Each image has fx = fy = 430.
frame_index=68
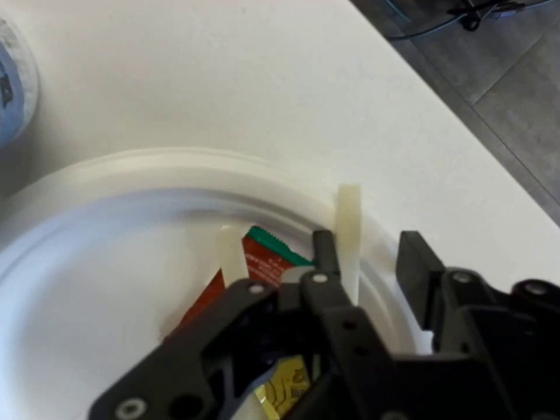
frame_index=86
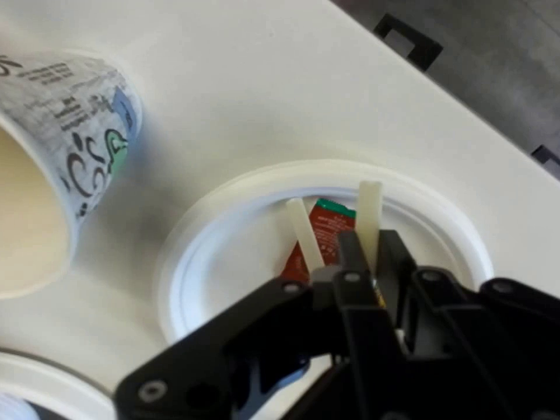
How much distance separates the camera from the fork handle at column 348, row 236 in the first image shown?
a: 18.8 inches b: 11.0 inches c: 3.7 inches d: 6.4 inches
d

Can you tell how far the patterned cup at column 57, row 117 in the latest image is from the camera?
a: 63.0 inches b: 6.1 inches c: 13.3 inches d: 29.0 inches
b

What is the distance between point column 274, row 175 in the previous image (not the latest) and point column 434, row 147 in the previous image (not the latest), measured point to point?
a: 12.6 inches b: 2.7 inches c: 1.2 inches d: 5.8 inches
b

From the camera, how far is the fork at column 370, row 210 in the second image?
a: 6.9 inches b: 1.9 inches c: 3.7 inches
a

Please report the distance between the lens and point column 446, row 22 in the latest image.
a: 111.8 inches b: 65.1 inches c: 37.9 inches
c

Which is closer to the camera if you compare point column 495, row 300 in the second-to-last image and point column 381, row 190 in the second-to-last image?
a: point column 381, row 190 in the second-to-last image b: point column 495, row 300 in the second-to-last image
b

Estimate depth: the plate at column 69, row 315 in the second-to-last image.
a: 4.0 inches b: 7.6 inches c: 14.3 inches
b

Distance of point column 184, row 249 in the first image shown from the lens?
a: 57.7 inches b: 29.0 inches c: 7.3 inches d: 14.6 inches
c

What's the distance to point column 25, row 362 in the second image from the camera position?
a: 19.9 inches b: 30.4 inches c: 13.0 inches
c

